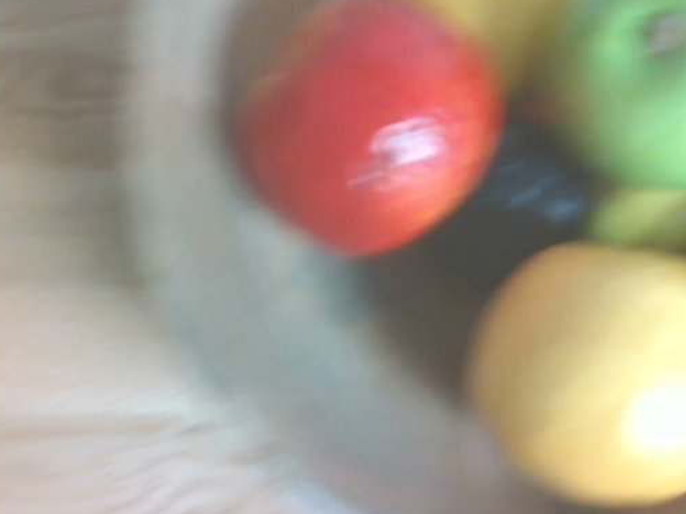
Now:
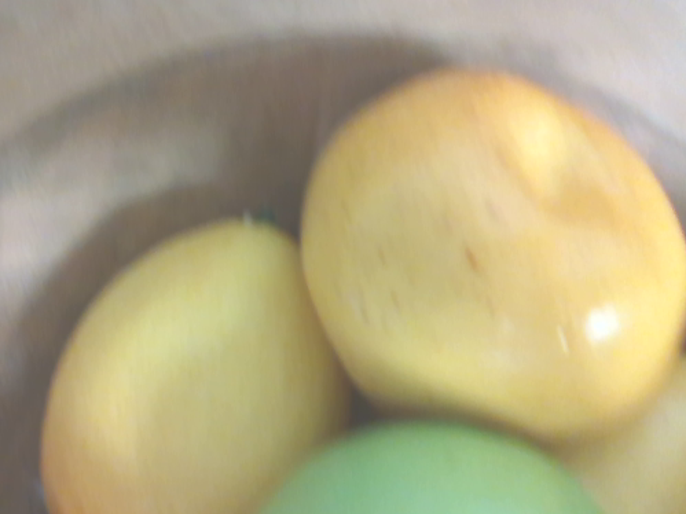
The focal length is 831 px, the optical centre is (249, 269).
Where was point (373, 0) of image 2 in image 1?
out of view
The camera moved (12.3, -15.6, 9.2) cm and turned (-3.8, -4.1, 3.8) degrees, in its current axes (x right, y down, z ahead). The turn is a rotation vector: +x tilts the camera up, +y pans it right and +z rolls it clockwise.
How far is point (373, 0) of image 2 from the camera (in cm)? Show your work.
In image 1: out of view, so can't triangulate
Estimated depth ≈ 22.6 cm
